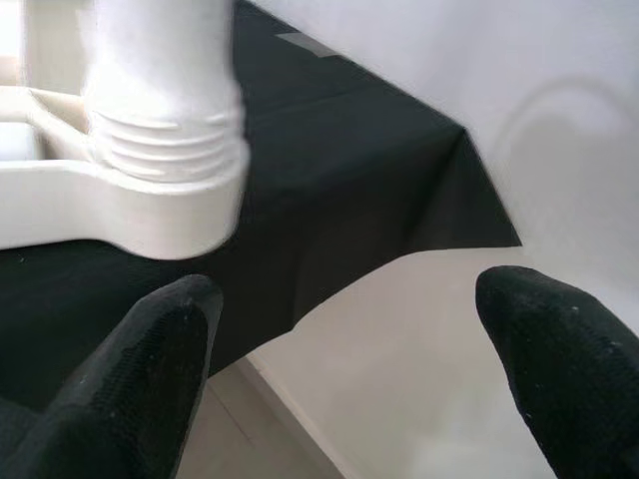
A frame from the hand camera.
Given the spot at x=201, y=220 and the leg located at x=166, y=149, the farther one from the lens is the spot at x=201, y=220.
